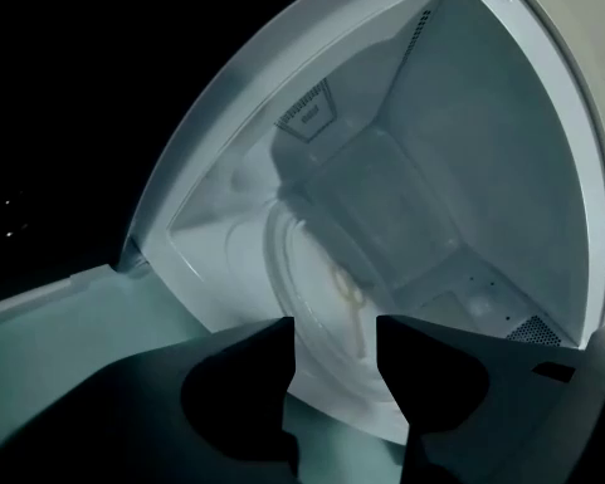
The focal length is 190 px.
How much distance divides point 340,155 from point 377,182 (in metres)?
0.076

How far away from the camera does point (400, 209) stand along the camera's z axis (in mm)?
287

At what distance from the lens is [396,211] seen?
11.45 inches

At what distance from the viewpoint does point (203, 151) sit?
65 mm

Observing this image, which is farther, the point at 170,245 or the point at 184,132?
the point at 170,245

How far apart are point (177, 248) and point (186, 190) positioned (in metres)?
0.033

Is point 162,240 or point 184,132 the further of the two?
point 162,240

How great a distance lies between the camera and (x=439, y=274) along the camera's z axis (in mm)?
298

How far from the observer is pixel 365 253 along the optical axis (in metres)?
0.334

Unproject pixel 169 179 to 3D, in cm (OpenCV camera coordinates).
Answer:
(-5.8, -2.6, 7.3)

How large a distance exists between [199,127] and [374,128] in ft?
0.892

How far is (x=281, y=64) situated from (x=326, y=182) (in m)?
0.264

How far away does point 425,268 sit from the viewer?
31.4 centimetres

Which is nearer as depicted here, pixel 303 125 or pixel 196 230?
pixel 196 230

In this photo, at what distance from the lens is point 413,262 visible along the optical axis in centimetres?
31.7

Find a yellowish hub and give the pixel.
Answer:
(351,287)

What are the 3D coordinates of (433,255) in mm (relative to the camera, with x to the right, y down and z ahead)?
(240, 30, 301)

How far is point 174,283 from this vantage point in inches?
3.89
